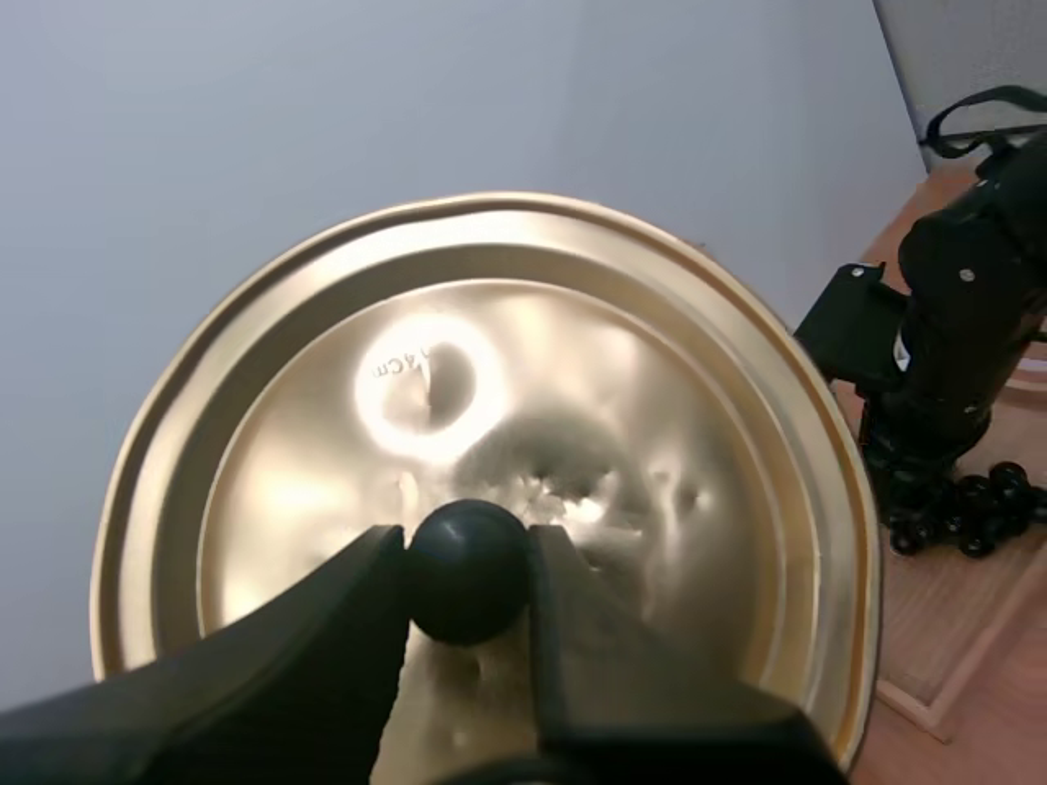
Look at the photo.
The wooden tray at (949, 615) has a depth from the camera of 0.415 metres.
